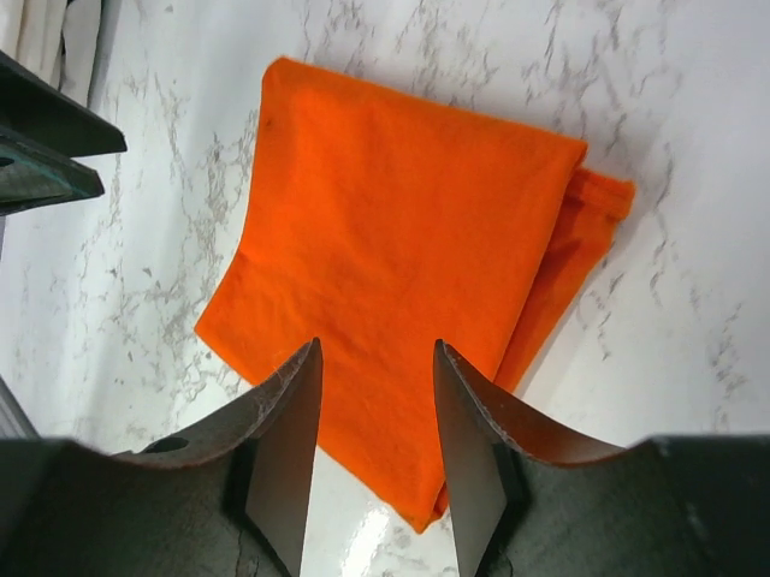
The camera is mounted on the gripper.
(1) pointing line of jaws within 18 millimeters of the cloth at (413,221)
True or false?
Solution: false
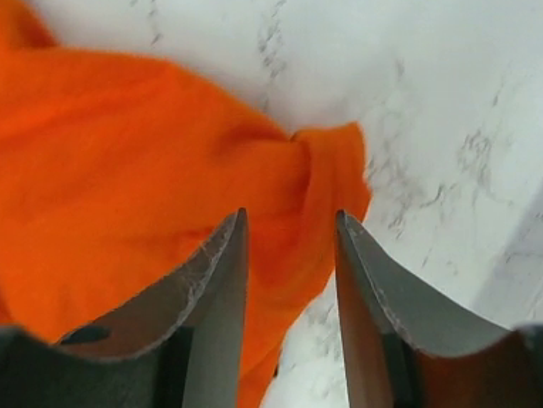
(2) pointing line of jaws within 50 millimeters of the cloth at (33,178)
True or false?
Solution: false
